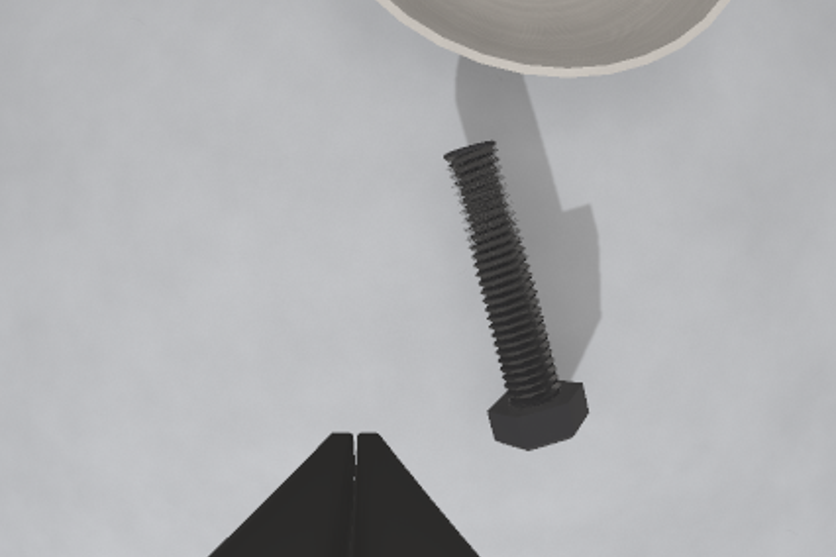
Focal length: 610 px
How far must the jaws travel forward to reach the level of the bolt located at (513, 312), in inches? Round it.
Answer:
Looks like 3 inches.
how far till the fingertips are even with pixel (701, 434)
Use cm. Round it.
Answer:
About 7 centimetres along the axis.
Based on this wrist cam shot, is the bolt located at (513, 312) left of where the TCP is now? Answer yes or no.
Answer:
no
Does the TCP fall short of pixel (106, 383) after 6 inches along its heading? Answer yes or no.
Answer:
no
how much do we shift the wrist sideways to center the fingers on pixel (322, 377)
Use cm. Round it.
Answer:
My estimate is 2 centimetres left.
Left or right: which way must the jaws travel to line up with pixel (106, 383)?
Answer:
Left for pixel (106, 383).
